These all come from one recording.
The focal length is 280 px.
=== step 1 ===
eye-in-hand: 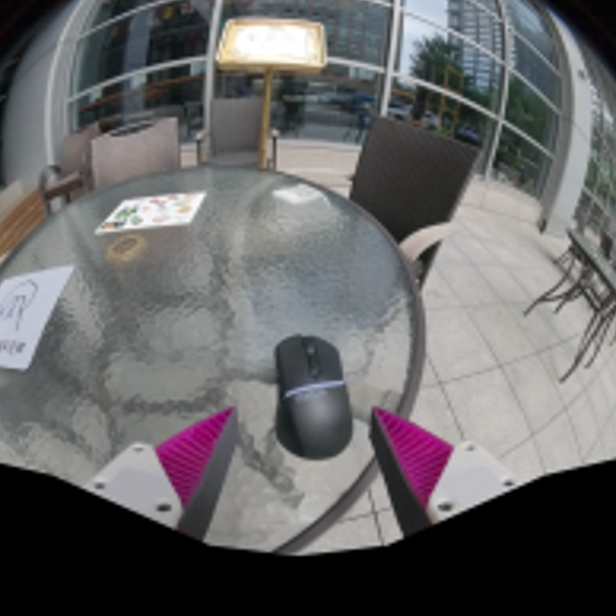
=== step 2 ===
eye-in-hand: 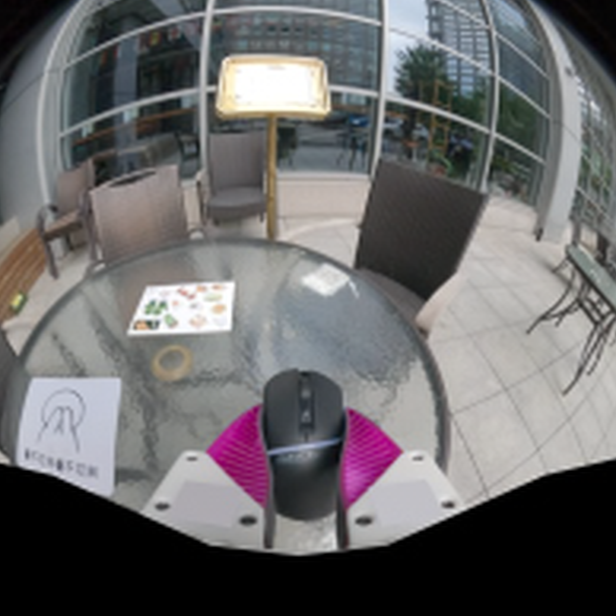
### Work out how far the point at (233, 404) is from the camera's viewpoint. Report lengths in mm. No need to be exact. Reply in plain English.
The depth is 381 millimeters.

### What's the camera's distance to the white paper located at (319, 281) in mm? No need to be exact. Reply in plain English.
Somewhere near 633 millimeters.

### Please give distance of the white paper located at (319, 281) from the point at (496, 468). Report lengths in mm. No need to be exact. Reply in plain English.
Estimated: 1268 millimeters.

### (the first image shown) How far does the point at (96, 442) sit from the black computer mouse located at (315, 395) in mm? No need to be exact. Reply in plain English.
204 millimeters

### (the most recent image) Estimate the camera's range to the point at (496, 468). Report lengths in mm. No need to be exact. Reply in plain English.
Looks like 921 millimeters.

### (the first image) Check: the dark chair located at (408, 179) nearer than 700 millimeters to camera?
nope

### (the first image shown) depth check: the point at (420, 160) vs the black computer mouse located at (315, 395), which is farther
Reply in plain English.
The point at (420, 160), I'd say.

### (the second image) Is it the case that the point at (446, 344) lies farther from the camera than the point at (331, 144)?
nope

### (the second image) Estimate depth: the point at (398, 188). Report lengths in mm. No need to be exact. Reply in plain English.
Maybe 1075 millimeters.

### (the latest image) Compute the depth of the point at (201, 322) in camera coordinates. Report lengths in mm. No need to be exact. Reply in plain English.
508 millimeters.

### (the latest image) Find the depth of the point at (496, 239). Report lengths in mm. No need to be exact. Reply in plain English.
2960 millimeters.

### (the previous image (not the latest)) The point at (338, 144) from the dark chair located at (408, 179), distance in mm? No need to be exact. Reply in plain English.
It's about 2025 millimeters.

